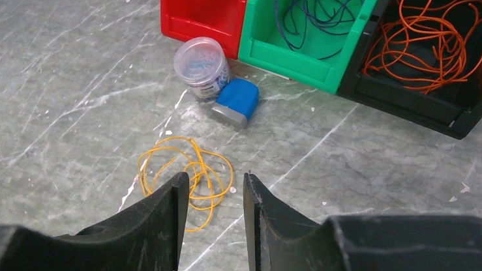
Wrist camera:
Q: Am I to the right of the red bin seen at (203,13), meaning I should slide left?
A: yes
Q: How far off is the black plastic bin seen at (448,110) from the hand's fingertips (inches)?
A: about 9.4 in
Q: Is the gripper going to be short of the red bin seen at (203,13) even after moving 5 in in the direction it points?
A: yes
